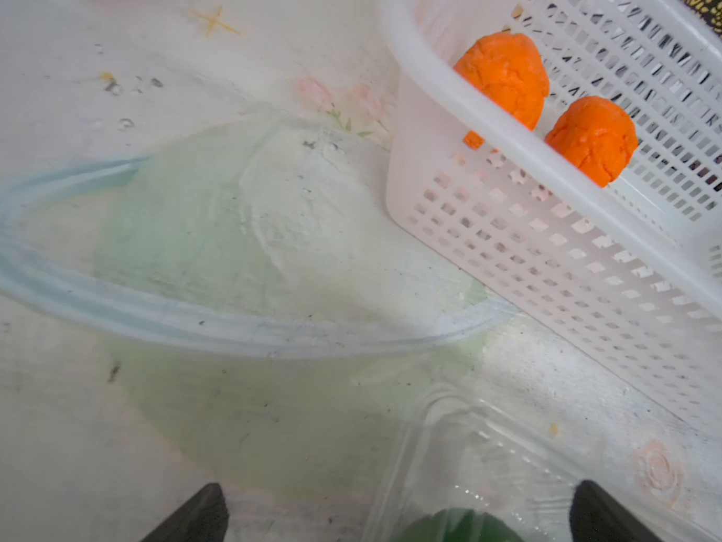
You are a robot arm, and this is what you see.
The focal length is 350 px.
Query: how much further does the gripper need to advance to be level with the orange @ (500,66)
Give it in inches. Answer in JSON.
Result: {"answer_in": 7.1}
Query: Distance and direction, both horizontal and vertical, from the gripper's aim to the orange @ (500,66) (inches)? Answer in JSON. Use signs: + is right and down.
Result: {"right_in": 2.2, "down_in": -4.4}
